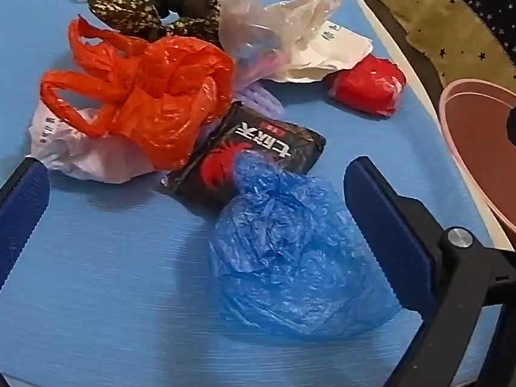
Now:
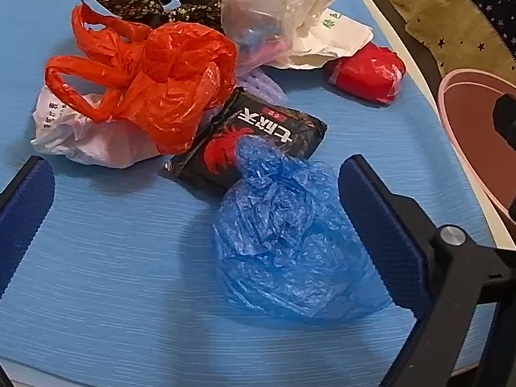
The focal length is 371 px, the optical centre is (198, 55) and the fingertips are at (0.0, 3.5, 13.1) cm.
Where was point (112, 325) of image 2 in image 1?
[102, 340]
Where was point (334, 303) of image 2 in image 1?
[332, 320]
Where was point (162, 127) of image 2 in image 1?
[157, 143]
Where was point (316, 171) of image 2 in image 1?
[314, 186]
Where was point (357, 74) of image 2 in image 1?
[356, 87]
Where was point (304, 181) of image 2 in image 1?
[302, 197]
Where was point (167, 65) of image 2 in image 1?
[163, 80]
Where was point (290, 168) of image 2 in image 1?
[288, 184]
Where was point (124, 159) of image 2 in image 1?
[120, 174]
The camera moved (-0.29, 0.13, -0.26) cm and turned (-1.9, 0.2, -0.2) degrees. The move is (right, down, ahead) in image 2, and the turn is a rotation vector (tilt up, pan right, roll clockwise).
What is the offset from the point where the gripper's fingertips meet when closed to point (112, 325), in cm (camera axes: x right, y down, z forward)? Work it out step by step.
In image 1: (102, 340)
Lens distortion: significant, but it mostly cancels in the depth
With the camera's turn undone = (102, 340) rotated by (1.9, -0.2, 0.2) degrees = (102, 321)
Parallax in x = 102 - 112 = -10 px
Pixels from centre = 102 - 198 = -96 px
Depth = (focal length · move right - pixels from centre · move ahead) / parallax = (371 · (-0.29) - (-96) · (-0.26)) / (-10) = (-107.59 - 24.96) / (-10) = -132.55 / (-10) = 13.3 cm
Right of the camera ≈ -3.9 cm
Down from the camera ≈ 12.3 cm
Offset = (right, down, depth) - fingertips = (-3.9, 12.3, 13.3) - (0.0, 3.5, 13.1) = (-3.9, 8.8, 0.2) cm
If I closed now, would that point be between the fingertips? no
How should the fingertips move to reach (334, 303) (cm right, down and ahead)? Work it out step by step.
In image 1: (332, 320)
Lens distortion: too large to triangulate
Depth by eye ≈ 13.4 cm
Right of the camera ≈ 6.3 cm
Down from the camera ≈ 11.4 cm
Offset = (right, down, depth) - fingertips = (6.3, 11.4, 13.4) - (0.0, 3.5, 13.1) = (6.3, 7.9, 0.3) cm
If I closed now, would that point be between the fingertips? no
